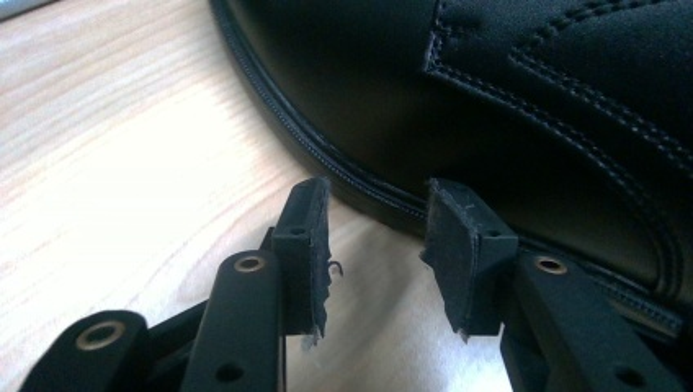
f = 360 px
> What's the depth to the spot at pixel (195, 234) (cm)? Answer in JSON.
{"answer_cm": 12.6}
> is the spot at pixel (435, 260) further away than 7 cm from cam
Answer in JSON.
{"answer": true}
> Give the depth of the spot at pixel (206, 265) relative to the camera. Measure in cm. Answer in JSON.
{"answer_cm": 12.1}
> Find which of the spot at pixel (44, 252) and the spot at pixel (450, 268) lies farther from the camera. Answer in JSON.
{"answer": "spot at pixel (44, 252)"}
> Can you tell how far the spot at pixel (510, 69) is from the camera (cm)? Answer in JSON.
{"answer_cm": 7.6}
